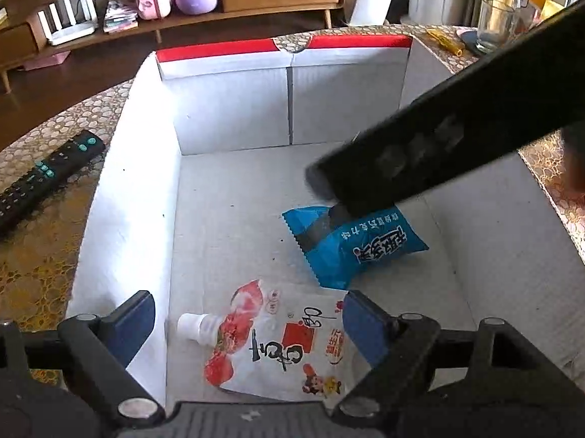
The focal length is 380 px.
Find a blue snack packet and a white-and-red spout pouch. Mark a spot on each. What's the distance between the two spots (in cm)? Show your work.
Blue snack packet: pixel (360, 243), depth ≈ 21.7 cm
White-and-red spout pouch: pixel (279, 339), depth ≈ 18.1 cm
Difference across the image ≈ 6.7 cm
Depth difference = 21.7 − 18.1 = 3.6 cm
Total distance = √(difference across the image² + depth difference²) = √(6.7² + 3.6²) = 7.6 cm
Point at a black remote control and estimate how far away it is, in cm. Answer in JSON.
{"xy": [37, 189], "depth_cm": 29.6}
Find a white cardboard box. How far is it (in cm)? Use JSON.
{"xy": [133, 193], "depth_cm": 19.6}
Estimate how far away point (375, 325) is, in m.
0.10
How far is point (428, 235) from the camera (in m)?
0.25
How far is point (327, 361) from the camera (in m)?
0.17
